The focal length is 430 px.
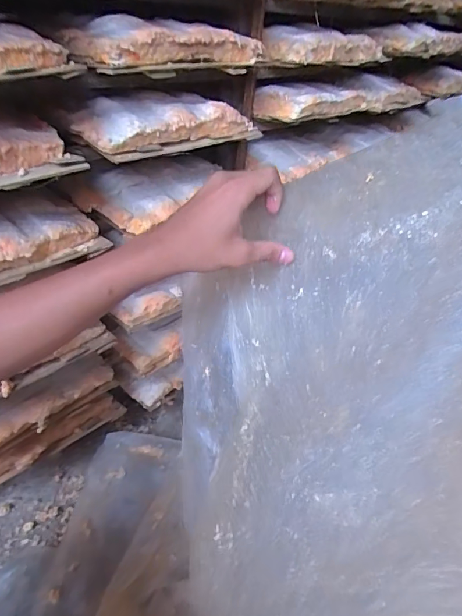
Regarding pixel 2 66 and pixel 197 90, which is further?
pixel 197 90

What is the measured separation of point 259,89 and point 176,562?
67.4 cm

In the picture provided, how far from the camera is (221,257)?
336 millimetres

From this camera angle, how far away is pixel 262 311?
1.323ft

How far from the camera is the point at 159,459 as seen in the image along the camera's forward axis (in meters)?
0.65

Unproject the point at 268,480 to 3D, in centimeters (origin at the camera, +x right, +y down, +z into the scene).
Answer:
(3.0, 13.7, 34.3)

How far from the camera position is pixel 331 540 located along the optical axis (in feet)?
1.07

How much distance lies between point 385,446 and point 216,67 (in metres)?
0.44

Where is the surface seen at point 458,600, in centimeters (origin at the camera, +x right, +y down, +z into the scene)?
(21.3, 27.4, 40.2)

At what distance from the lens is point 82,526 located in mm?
585

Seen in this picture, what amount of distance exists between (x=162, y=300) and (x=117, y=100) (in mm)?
261

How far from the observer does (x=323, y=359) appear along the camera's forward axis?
33.5 centimetres

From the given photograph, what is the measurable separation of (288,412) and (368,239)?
0.15m

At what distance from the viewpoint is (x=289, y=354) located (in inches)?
14.78

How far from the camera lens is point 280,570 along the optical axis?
35.2 cm

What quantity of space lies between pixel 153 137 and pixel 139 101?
7.5 centimetres

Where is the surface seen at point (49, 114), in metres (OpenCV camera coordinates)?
(-0.201, -0.214, 0.477)

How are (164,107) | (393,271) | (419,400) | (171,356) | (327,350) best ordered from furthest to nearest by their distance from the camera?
1. (171,356)
2. (164,107)
3. (327,350)
4. (393,271)
5. (419,400)

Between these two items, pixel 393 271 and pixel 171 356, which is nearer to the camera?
pixel 393 271

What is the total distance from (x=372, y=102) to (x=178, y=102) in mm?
403

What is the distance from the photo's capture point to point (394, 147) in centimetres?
26.6

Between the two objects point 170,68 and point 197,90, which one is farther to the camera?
point 197,90

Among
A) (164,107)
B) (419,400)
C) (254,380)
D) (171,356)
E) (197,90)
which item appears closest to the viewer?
(419,400)
